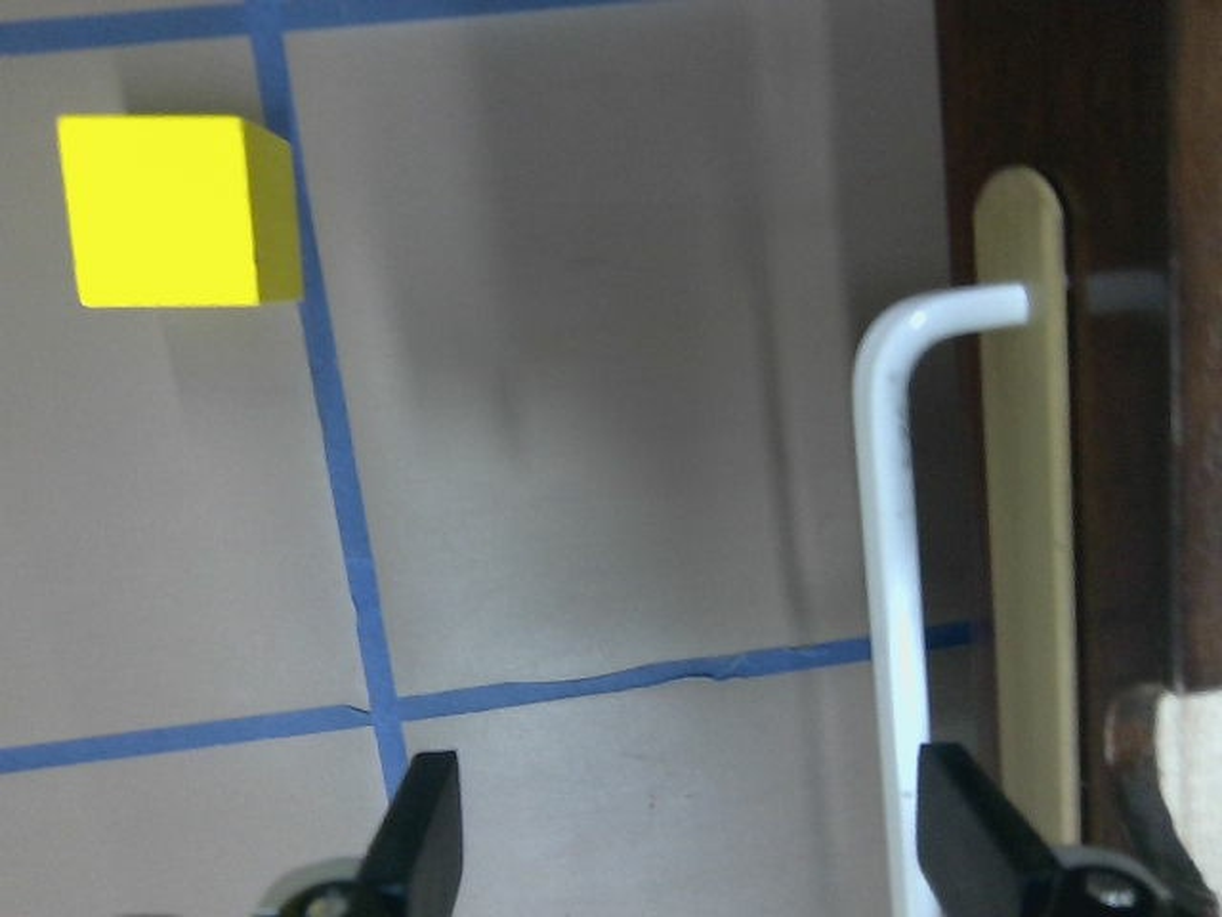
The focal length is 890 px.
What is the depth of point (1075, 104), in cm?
15.0
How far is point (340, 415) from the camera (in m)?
0.310
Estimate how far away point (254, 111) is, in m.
0.289
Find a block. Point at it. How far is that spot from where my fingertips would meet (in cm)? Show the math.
Where the fingertips would meet: at (684, 779), depth ≈ 16.0 cm
Block: at (180, 199), depth ≈ 24.5 cm
Ahead = object depth - fingertip depth = 24.5 - 16.0 = 8.5 cm
Right of the fingertips ≈ -13.3 cm
Down from the fingertips ≈ -13.0 cm
Distance = √(ahead² + right² + down²) = √(8.5² + (-13.3)² + (-13.0)²) = 20.4 cm
